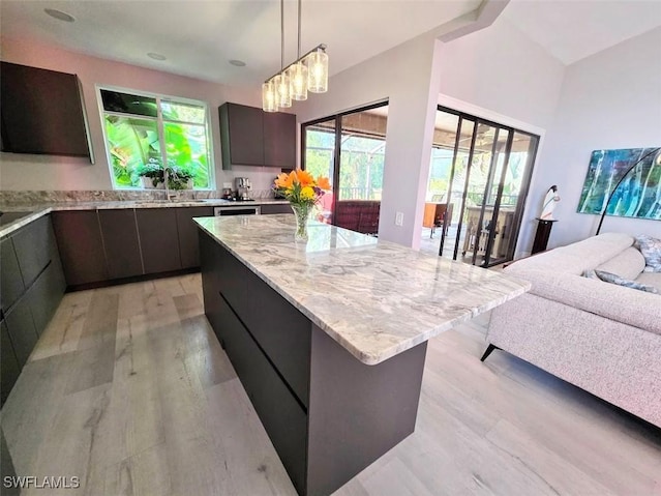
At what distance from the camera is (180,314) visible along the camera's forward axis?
2507 millimetres

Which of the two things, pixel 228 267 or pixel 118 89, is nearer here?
pixel 228 267

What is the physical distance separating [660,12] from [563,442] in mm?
4808

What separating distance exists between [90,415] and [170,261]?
2.08 meters

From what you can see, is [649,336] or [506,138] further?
[506,138]

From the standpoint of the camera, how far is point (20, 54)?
263cm

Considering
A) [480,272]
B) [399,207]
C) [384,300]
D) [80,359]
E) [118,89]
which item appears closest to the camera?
[384,300]

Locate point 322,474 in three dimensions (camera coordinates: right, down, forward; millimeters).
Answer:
(-33, 914, 1071)

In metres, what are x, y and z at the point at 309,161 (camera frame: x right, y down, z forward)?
(-0.33, -1.39, 4.25)

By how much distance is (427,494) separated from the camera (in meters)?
1.13

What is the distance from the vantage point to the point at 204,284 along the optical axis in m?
2.37

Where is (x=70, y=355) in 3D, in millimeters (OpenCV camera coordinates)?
(-1852, 768, 1899)

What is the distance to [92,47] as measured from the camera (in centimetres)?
269

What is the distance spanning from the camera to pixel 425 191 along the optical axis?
2.55 metres

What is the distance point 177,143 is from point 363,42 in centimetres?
273

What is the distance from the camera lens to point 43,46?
2.70 m

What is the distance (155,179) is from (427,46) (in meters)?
3.48

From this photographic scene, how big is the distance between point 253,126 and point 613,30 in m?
4.77

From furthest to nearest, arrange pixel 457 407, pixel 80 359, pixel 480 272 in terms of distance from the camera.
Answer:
pixel 80 359 → pixel 457 407 → pixel 480 272

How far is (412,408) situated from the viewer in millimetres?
1345

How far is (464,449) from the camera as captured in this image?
1327 mm

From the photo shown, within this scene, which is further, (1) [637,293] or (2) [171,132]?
(2) [171,132]

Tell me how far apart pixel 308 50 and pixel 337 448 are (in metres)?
3.24
